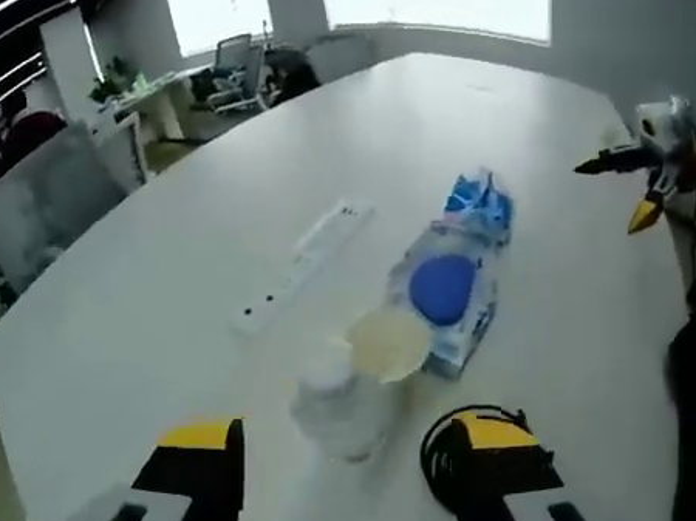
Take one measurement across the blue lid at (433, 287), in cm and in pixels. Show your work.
Physical span ≈ 7.3 cm
Edges: (410, 281), (469, 296)
Apparent span = √((469 - 410)² + (296 - 281)²) = 61 px
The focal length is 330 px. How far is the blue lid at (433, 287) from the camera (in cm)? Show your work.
Distance = focal length · physical span / apparent span = 330 · 7.3 / 61 = 39.5 cm
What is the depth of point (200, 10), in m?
2.371
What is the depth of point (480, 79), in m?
1.025
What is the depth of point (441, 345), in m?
0.337
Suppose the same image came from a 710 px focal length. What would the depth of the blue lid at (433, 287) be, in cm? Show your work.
Distance = focal length · physical span / apparent span = 710 · 7.3 / 61 = 85.0 cm
